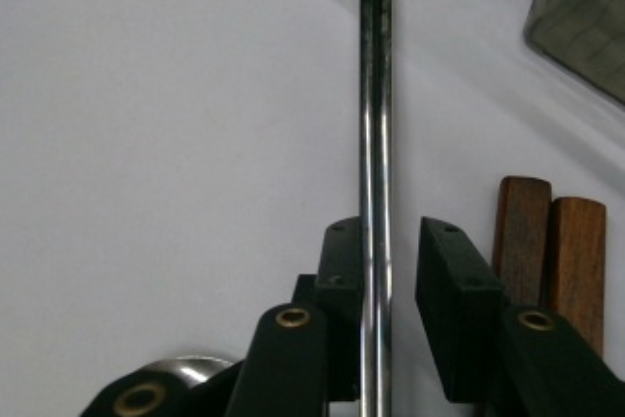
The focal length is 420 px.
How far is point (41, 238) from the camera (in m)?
0.15
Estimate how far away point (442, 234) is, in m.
0.09
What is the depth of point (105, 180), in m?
0.16
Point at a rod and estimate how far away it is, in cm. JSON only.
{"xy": [379, 240], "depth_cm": 12.2}
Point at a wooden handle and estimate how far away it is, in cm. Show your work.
Location: (577, 215)
Edge pixels: (550, 276), (604, 276)
Size in the image = 604 - 550 = 54 px
Physical size ≈ 1.5 cm
Depth = focal length * physical size / size in the image = 420 * 1.5 / 54 = 11.7 cm
